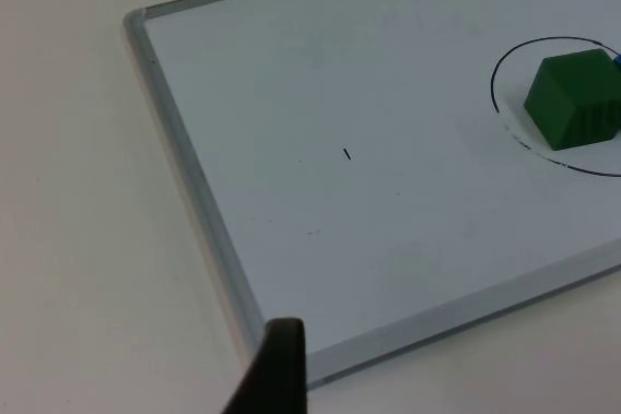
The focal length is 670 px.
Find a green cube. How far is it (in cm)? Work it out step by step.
Position in the image: (574, 99)
Edge pixels: (566, 55), (582, 144)
Size in the image = sqrt((582 - 566)**2 + (144 - 55)**2) = 90 px
True size ~ 6.8 cm
Depth = focal length * true size / size in the image = 670 * 6.8 / 90 = 50.6 cm
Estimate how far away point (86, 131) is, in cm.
53.9
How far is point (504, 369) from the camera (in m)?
0.40
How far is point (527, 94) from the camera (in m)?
0.55
